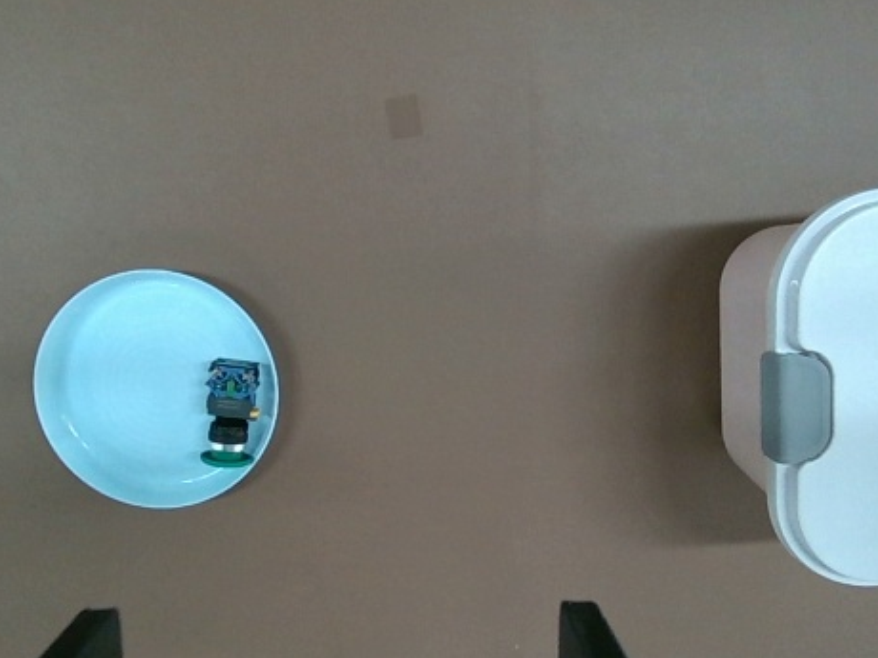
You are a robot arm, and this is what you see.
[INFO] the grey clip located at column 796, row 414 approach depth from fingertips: 24 centimetres.
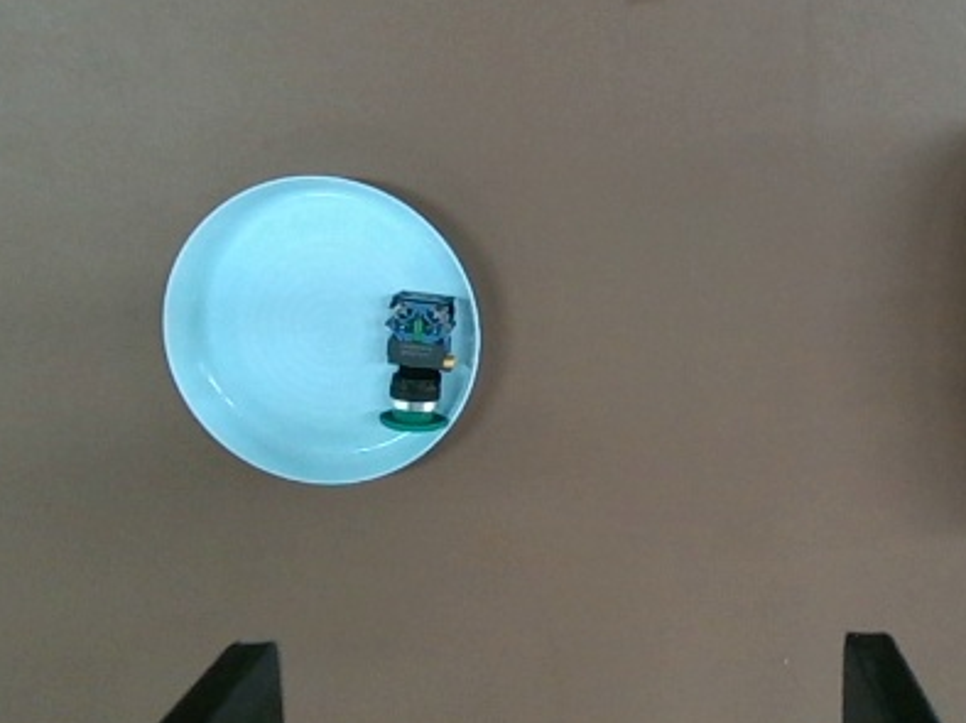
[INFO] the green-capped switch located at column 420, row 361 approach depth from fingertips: 38 centimetres.
